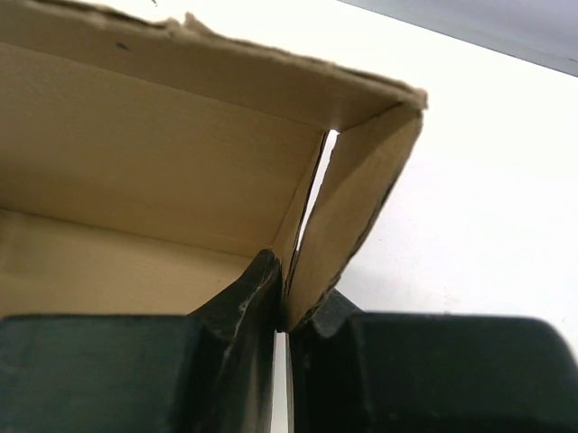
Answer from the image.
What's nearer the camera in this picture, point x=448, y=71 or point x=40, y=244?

point x=40, y=244

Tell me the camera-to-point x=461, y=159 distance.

37cm

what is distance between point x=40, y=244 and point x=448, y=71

45cm

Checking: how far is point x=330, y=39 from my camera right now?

39cm

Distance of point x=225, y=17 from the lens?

38cm

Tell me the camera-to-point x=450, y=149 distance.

37cm

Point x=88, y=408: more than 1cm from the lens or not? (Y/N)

Y

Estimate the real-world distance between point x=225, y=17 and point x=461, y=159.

29cm

